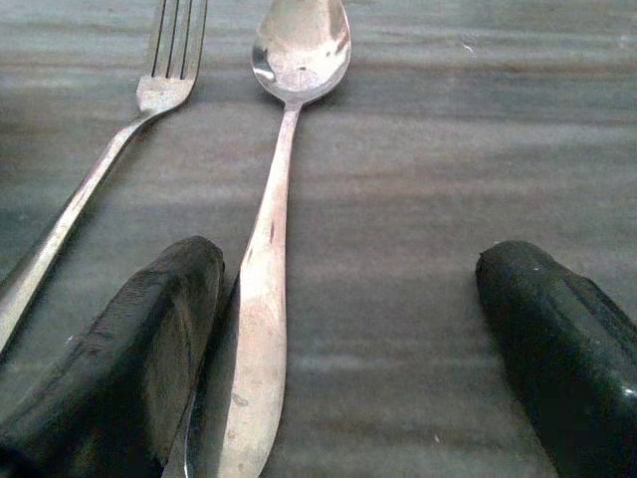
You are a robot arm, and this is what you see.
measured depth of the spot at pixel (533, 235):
4 inches
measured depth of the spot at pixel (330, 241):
4 inches
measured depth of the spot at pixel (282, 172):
5 inches
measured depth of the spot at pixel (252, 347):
3 inches
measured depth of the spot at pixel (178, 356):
3 inches
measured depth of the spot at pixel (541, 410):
3 inches
